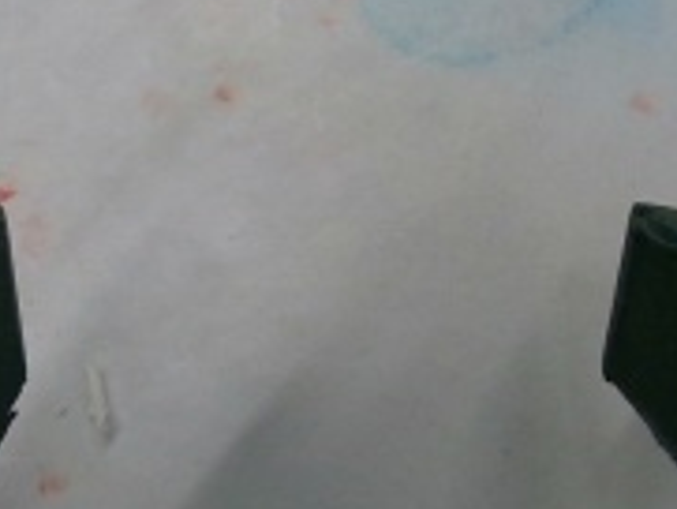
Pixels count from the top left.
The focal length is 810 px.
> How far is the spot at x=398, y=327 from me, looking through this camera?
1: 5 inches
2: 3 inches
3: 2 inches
1
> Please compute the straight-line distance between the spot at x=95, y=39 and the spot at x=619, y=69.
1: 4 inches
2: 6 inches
1
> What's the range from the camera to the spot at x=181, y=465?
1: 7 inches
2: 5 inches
2
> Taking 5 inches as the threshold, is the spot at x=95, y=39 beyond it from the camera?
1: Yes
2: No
1
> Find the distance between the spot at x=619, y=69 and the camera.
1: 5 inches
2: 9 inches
1
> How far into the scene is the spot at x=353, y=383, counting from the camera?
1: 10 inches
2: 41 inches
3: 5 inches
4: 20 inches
3
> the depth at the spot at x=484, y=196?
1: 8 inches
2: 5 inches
2
